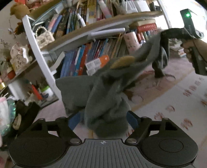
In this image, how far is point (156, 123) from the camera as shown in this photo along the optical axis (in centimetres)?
7.6

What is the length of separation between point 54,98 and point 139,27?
0.795 metres

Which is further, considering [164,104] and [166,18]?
[166,18]

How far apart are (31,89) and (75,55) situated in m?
0.505

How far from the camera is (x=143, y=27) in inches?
22.92

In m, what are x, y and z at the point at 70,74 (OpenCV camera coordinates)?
(-0.217, -0.095, 0.597)

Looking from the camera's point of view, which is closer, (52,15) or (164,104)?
(164,104)

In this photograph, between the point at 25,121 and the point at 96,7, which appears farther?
the point at 96,7

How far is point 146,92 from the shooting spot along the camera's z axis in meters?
0.292

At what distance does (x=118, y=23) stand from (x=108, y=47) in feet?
0.686

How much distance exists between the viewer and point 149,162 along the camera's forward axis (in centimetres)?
3.6

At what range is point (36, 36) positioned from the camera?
1.356ft

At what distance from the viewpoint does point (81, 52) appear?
56.4cm

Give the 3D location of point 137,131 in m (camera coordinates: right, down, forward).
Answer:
(0.026, 0.033, 0.066)

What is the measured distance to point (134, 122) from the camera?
104 millimetres

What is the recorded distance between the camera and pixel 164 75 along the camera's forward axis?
333 mm

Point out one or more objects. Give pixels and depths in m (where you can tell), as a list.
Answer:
- grey fleece garment (103, 93)
- white-framed bookshelf (38, 54): 0.429 m

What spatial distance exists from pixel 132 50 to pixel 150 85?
327 mm
